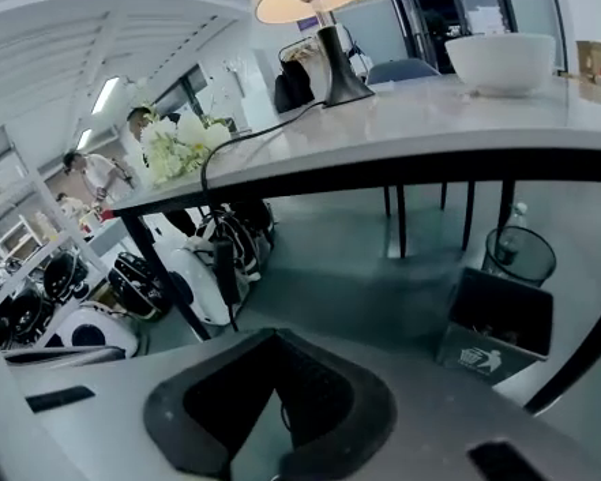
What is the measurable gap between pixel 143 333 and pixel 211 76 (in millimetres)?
3865

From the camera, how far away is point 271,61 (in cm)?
252.0

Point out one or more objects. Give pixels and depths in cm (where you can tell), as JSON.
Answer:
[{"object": "table", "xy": [446, 147], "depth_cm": 8.4}, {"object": "bowl", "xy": [500, 63]}, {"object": "cord", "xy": [230, 142]}]

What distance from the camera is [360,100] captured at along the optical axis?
0.956ft

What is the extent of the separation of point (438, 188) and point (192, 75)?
193.87 inches

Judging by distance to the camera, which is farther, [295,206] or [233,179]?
[295,206]

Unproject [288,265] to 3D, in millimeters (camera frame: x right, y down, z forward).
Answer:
(-67, 137, 1148)

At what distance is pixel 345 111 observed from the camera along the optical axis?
22.3 centimetres

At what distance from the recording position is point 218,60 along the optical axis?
2.692m

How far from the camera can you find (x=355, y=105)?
0.246m

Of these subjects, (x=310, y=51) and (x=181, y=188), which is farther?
(x=310, y=51)

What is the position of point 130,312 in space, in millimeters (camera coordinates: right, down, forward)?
(-997, 449, 959)

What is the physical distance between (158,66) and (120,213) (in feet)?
16.017

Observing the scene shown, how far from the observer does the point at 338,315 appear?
832mm

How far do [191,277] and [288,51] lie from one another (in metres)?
3.195

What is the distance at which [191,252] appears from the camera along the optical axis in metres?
0.810

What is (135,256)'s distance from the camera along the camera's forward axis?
1.003m

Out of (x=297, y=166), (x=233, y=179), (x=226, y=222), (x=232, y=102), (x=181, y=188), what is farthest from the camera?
(x=232, y=102)
